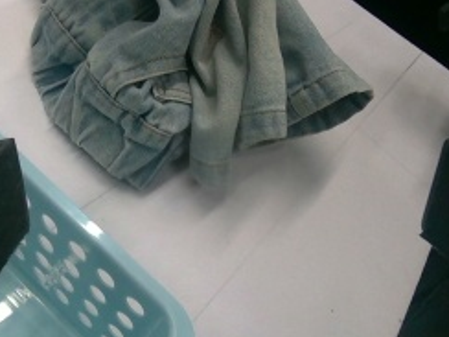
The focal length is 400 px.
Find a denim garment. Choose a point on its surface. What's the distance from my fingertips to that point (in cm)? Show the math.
Where the fingertips would meet: pixel (218, 172), depth ≈ 10.8 cm
Denim garment: pixel (184, 63), depth ≈ 24.6 cm
Forward = object depth - fingertip depth = 24.6 - 10.8 = 13.8 cm
Right of the fingertips ≈ -1.4 cm
Down from the fingertips ≈ -7.3 cm
Distance = √(forward² + right² + down²) = √(13.8² + (-1.4)² + (-7.3)²) = 15.7 cm
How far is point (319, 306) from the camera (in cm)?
25.6
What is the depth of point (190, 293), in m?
0.231
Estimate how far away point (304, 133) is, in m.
0.303
